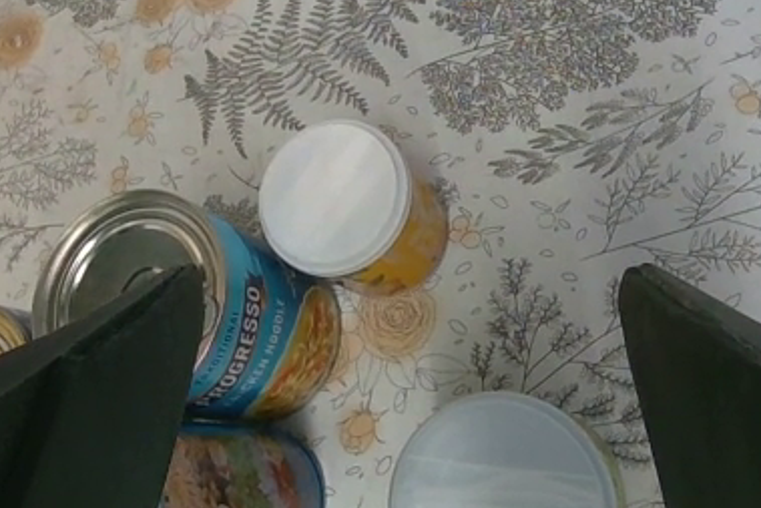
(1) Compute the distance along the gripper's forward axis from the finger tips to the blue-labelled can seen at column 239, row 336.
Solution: 2.5 inches.
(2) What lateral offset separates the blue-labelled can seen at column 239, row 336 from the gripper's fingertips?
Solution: Left: 2.6 inches.
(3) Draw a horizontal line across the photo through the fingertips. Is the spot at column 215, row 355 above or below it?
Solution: Below.
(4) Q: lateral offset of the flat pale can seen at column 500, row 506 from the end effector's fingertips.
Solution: Right: 1.1 inches.
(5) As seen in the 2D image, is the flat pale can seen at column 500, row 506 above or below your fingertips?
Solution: Below.
